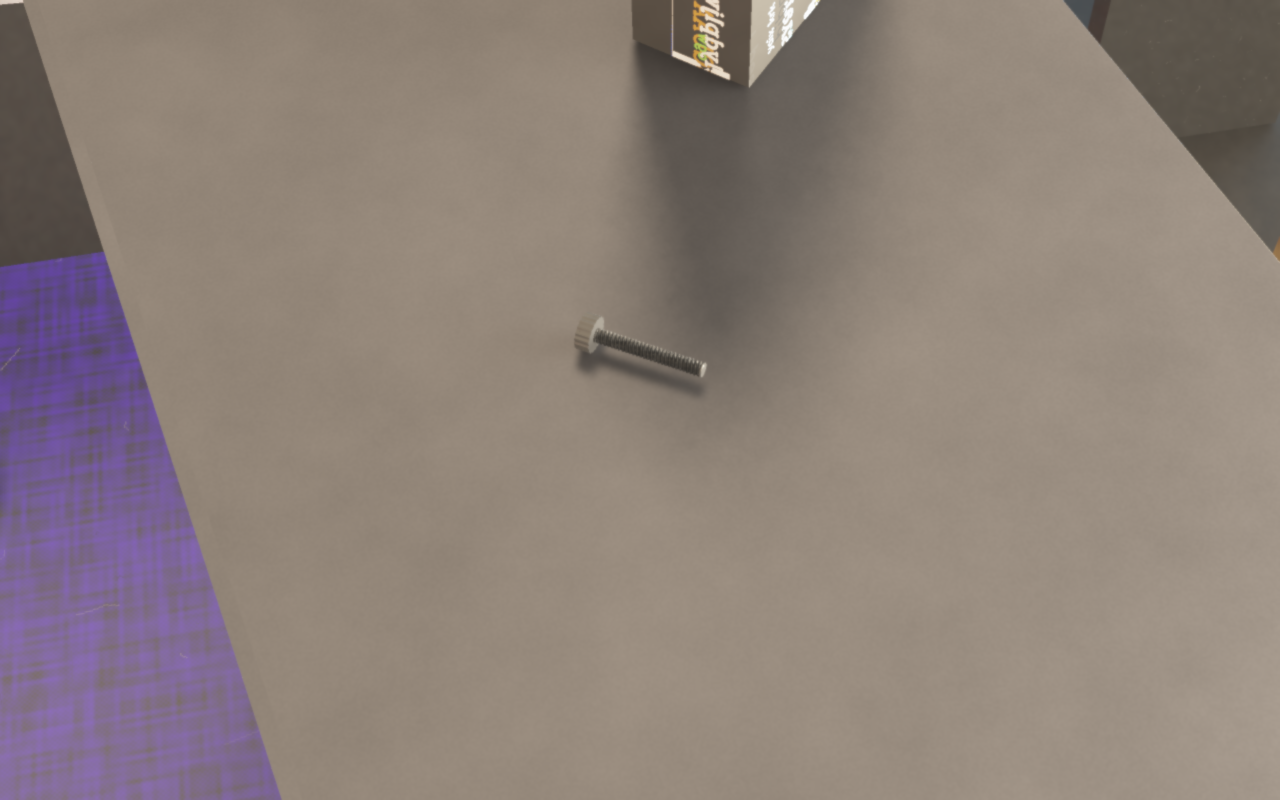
1. Depth reading at the point at column 262, row 324? In centimetres, please. Tell me briefly.
Approximately 45.5 cm.
2. Depth reading at the bolt at column 597, row 335? In centimetres, please. Tell me briefly.
Approximately 44.3 cm.
3. Depth reading at the point at column 205, row 639? In centimetres, please. Tell me briefly.
Approximately 95.7 cm.
